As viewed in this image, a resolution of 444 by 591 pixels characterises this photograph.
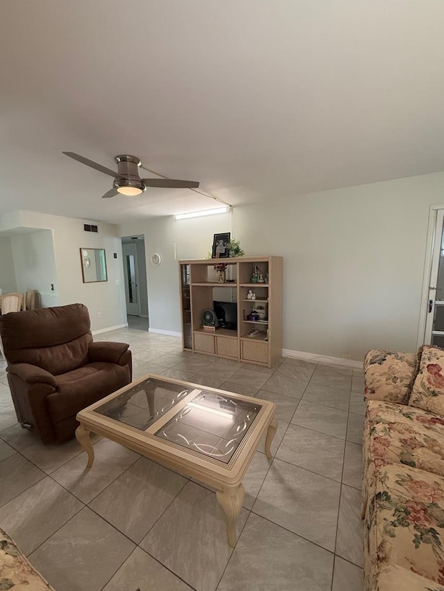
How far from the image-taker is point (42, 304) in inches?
194

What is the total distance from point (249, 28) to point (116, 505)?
259 cm

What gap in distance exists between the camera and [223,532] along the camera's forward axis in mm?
1302

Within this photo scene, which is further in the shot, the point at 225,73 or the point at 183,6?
the point at 225,73

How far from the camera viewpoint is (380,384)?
5.75 ft

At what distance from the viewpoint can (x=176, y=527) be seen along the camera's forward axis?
133 cm

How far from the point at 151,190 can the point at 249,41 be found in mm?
2153

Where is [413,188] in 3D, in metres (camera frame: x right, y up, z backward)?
(2.21, 1.23, -2.88)

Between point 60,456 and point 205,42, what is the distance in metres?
2.77

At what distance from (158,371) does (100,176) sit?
248 centimetres

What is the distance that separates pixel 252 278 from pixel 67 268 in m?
3.63

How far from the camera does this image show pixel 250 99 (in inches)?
59.8

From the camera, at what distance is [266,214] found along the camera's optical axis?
12.5ft

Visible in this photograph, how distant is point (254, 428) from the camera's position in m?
1.47

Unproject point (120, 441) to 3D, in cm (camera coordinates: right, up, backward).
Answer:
(-62, -90, -145)

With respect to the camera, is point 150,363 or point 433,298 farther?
point 150,363

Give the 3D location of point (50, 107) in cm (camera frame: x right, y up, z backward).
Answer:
(-107, 117, -153)

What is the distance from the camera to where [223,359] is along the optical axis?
12.4 feet

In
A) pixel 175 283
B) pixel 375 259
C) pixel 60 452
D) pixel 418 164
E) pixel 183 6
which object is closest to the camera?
pixel 183 6

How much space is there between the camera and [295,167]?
254cm

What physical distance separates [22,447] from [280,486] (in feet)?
6.68

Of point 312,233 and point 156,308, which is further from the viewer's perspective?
point 156,308

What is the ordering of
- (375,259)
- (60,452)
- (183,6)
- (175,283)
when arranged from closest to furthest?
(183,6), (60,452), (375,259), (175,283)
